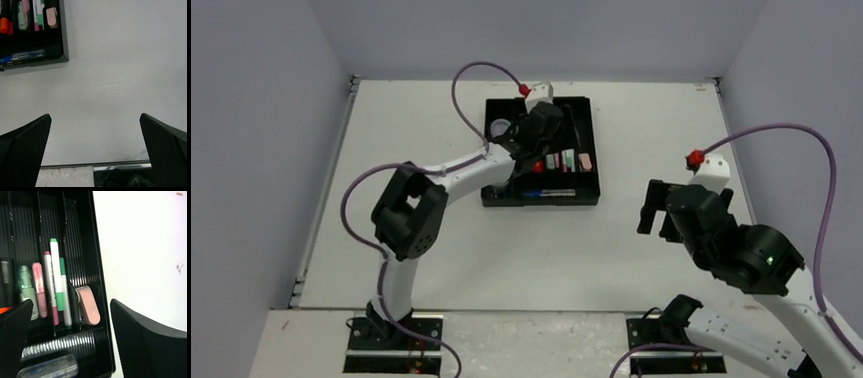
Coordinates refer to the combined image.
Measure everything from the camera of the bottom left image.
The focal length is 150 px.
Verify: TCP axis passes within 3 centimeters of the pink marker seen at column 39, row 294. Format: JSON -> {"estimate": false}
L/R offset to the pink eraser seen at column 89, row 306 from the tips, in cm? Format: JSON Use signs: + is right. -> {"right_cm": 2.8}
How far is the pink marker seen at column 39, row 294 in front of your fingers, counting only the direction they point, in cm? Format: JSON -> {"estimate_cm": 6.4}
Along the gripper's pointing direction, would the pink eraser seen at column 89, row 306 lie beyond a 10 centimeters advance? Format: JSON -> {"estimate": false}
